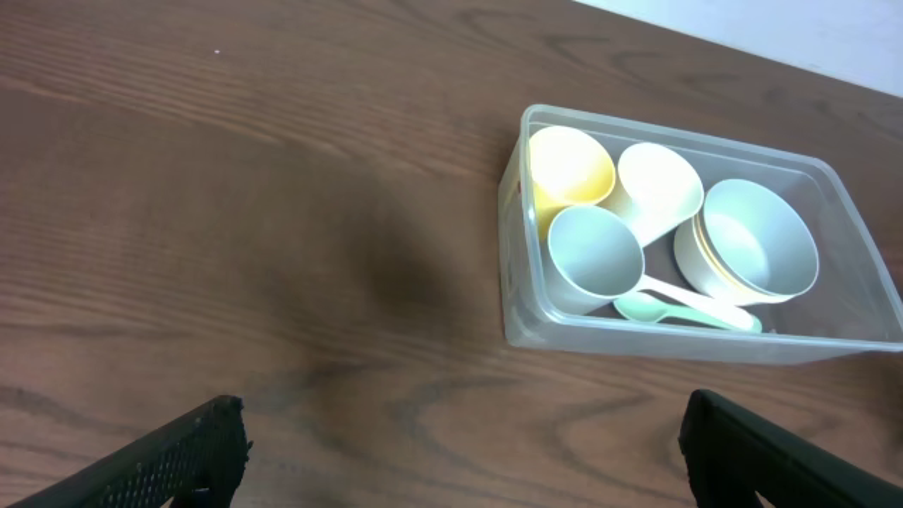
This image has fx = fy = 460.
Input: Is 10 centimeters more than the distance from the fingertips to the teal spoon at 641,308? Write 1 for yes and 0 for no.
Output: 0
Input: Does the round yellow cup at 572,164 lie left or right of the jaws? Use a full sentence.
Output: The round yellow cup at 572,164 lies to the gripper's right.
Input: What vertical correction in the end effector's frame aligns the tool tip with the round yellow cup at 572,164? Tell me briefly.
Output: The gripper should go 32 millimeters down.
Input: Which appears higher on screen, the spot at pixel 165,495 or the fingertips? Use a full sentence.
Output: The fingertips are higher in the photo.
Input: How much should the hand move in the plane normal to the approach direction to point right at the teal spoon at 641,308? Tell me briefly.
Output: Move the gripper 167 millimeters right and 153 millimeters down.
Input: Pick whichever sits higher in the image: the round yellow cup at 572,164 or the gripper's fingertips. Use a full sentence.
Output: In the image, the round yellow cup at 572,164 appears higher than the gripper's fingertips.
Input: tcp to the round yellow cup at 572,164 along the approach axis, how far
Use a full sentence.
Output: Ignoring sideways offset, the round yellow cup at 572,164 is ahead of the fingertips along the tool axis by 320 millimeters.
